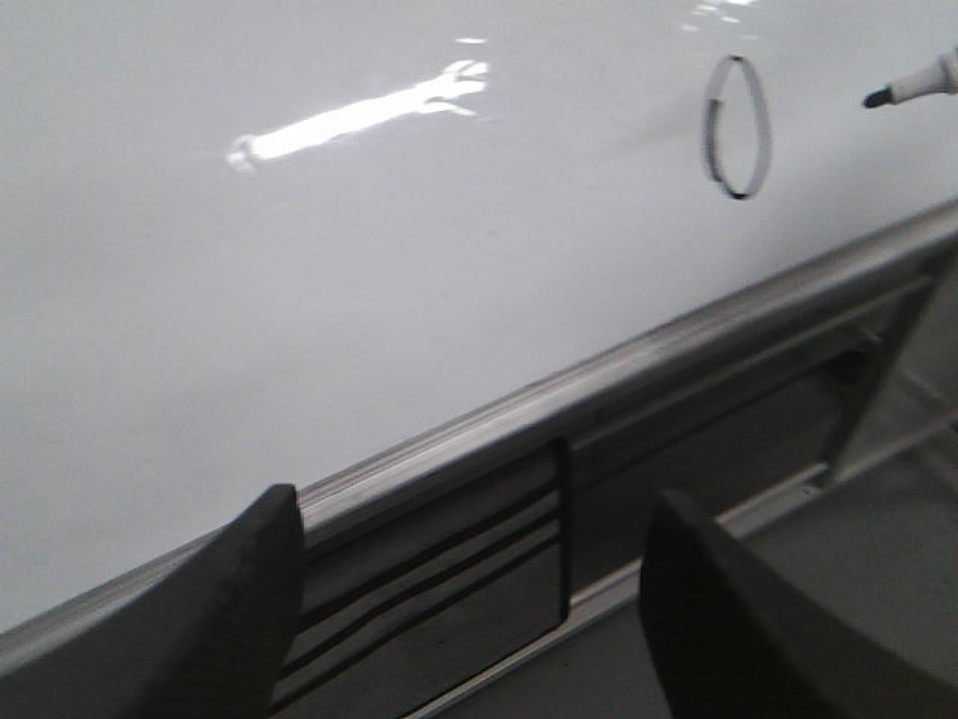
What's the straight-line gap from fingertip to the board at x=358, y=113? Distance is 21.8 cm.
